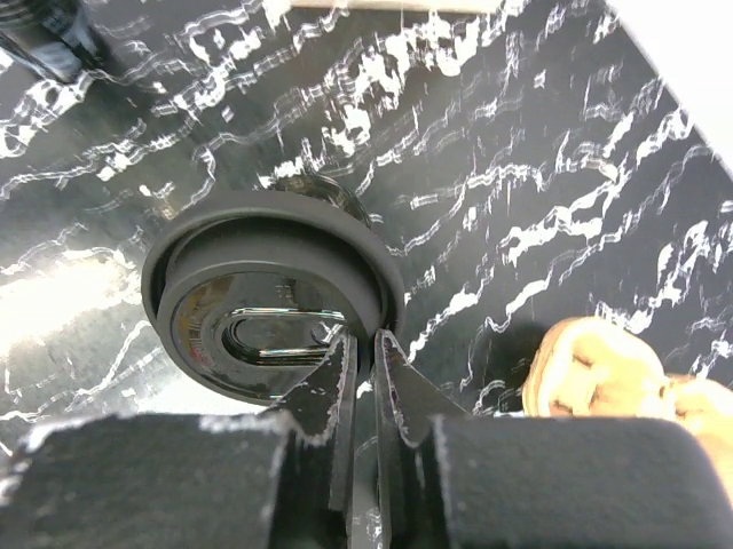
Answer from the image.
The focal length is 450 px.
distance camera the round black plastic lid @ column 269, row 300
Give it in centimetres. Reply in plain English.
In this image, the depth of the round black plastic lid @ column 269, row 300 is roughly 14.2 centimetres.
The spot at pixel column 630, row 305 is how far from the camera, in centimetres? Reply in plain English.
The spot at pixel column 630, row 305 lies at roughly 45.1 centimetres from the camera.
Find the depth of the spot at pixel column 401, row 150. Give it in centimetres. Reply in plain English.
Relative to the camera, the spot at pixel column 401, row 150 sits at a depth of 41.6 centimetres.
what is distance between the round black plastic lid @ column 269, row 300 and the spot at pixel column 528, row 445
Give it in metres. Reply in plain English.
The spot at pixel column 528, row 445 lies at a distance from the round black plastic lid @ column 269, row 300 of about 0.117 metres.
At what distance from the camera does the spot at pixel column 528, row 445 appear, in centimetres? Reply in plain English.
The distance from the camera to the spot at pixel column 528, row 445 is 3.3 centimetres.
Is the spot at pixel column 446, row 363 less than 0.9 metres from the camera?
Yep.
